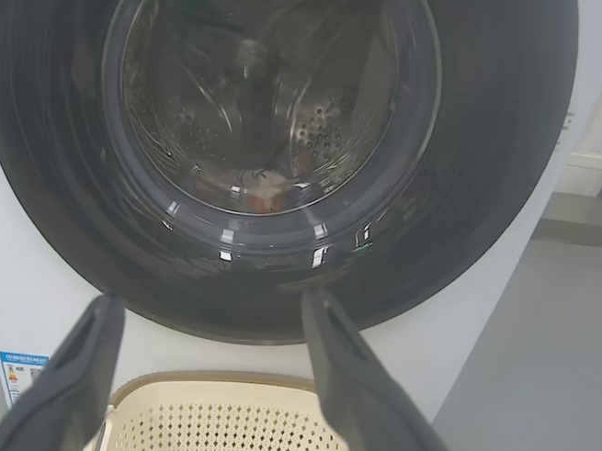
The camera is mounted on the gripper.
Input: Please report the distance between the lens and point (441, 39). (Unit: centimeters)
Output: approx. 36 cm
Input: Give an estimate of the distance between point (544, 44) and point (578, 366). (Unit: centimeters)
Output: approx. 76 cm
Input: depth of point (544, 44)
(Unit: centimeters)
Output: approx. 35 cm
